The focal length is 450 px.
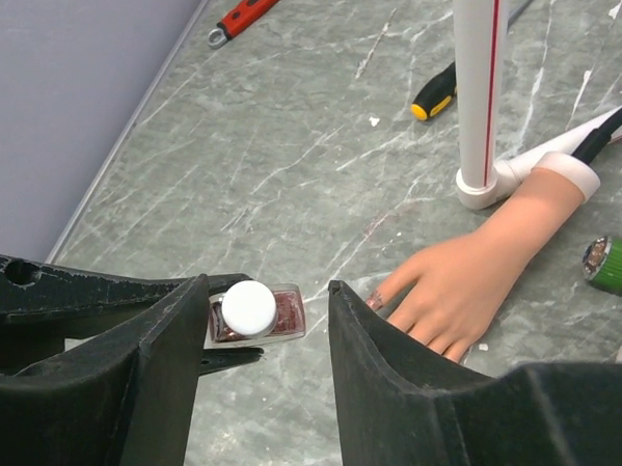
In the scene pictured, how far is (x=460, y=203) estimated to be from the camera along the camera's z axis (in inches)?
17.52

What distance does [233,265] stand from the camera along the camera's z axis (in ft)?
1.643

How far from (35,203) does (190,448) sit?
15.61 inches

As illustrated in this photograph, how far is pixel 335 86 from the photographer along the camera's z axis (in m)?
0.538

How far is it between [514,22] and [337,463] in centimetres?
48.0

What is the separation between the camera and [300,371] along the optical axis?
43.8cm

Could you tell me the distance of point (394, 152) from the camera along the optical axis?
1.592 ft

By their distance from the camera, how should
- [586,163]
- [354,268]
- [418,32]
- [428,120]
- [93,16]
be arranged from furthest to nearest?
[93,16]
[418,32]
[428,120]
[354,268]
[586,163]

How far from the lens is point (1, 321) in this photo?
12.0cm

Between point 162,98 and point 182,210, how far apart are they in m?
0.189

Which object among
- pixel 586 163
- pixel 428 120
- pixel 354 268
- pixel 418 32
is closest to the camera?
pixel 586 163

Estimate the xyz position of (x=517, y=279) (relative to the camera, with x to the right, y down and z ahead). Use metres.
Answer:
(0.181, 0.041, 0.406)

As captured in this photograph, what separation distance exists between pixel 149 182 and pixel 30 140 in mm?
162

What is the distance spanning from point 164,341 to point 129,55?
0.663 metres

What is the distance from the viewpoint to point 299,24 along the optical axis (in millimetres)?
590

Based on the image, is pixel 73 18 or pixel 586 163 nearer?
pixel 586 163

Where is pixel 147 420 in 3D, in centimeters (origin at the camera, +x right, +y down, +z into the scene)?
(-3.1, 3.6, 8.4)

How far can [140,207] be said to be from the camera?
22.60 inches

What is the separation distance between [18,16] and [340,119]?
397mm

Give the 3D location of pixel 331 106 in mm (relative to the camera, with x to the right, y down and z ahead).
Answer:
(24, -148, 530)

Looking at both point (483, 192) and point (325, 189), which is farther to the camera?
point (325, 189)

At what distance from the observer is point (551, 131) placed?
17.35 inches

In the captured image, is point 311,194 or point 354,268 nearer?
point 354,268
